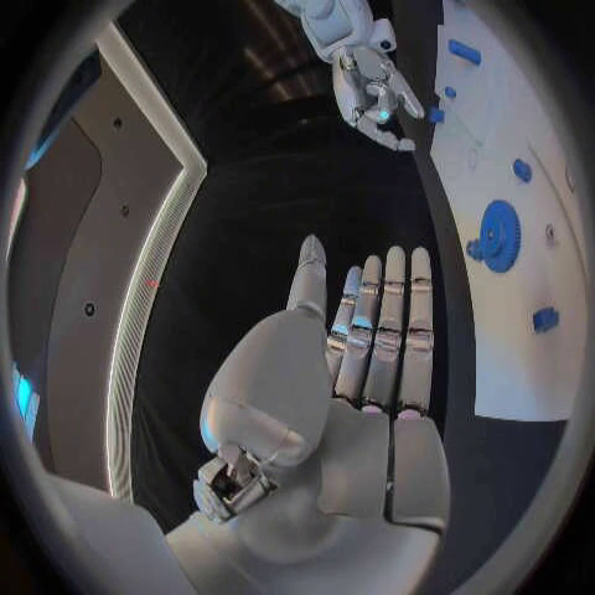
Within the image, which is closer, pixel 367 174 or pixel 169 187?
pixel 367 174

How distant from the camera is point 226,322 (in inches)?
30.73

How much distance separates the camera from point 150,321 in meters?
1.005

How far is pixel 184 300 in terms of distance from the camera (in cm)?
92.6

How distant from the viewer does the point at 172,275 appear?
104.6 cm

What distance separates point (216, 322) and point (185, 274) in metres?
0.468

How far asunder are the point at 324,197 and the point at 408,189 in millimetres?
445

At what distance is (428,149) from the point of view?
256mm

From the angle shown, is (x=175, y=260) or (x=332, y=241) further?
(x=175, y=260)

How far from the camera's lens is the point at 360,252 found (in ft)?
2.228

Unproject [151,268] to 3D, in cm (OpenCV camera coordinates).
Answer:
(-122.2, -18.8, 105.5)

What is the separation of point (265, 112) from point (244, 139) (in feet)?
0.912

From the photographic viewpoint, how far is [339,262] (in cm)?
69.4

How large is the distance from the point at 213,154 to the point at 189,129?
34.0 cm

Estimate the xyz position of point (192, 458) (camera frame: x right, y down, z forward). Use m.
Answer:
(-0.568, 0.679, 0.618)

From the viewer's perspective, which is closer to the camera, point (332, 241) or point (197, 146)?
point (332, 241)

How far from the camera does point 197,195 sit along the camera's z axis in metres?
1.283

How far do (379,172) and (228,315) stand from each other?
99.6 cm

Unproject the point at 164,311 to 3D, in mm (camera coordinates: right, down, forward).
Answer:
(-977, 84, 972)

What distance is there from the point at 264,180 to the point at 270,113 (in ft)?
1.591

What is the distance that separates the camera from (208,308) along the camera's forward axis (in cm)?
84.0
